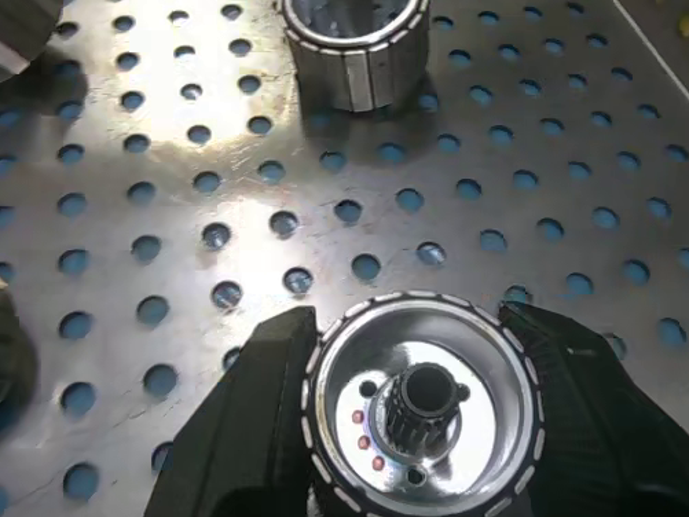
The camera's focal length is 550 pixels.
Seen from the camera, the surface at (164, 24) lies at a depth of 155 mm.
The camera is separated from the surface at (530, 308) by 110 mm.
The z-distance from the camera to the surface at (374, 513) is 81 mm.
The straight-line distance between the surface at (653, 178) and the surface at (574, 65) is 42 mm.
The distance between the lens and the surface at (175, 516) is 60 mm.
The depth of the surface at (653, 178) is 135 mm.
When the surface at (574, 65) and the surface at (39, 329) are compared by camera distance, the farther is the surface at (574, 65).
